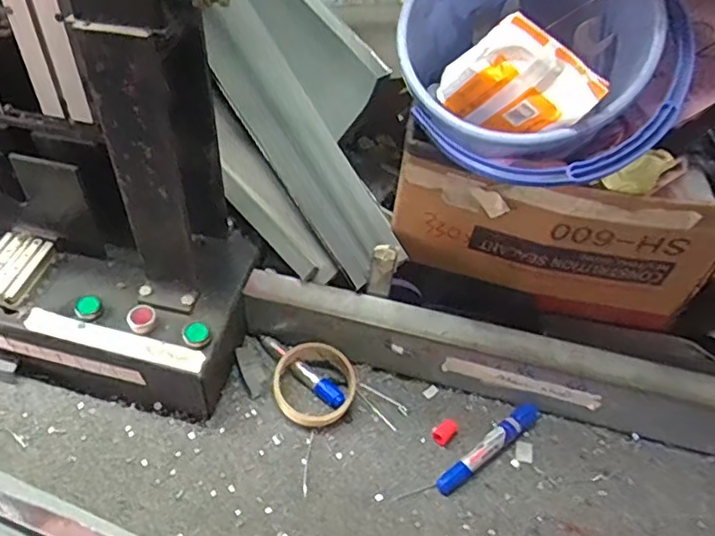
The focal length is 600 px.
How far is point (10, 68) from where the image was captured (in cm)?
53.5

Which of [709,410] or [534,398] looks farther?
[534,398]

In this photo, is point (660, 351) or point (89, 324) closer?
point (89, 324)

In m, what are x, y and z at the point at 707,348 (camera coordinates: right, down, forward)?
(0.374, 0.087, 0.694)

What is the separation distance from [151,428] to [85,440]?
68 millimetres

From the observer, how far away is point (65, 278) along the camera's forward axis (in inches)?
24.98

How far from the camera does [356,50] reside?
0.650m

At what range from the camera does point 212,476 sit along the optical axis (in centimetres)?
59.1

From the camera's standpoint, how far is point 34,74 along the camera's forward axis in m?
0.510

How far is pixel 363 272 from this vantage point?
2.129ft

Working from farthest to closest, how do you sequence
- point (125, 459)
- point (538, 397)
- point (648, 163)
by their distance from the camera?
point (538, 397) → point (125, 459) → point (648, 163)

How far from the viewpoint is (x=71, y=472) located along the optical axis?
0.575m

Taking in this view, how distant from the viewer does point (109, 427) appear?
611 millimetres

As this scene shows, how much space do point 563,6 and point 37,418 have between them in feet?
2.202

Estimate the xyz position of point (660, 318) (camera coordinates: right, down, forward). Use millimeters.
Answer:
(324, 55, 689)

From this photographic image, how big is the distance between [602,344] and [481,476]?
0.750ft

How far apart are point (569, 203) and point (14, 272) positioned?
0.560 meters

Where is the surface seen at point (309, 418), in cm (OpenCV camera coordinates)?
(-5.2, 15.9, 62.7)

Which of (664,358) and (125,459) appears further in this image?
(664,358)

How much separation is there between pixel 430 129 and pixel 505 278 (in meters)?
0.225

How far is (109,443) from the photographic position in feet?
1.970

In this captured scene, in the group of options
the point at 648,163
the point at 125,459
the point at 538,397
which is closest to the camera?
the point at 648,163

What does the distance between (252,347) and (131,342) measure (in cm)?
14.4
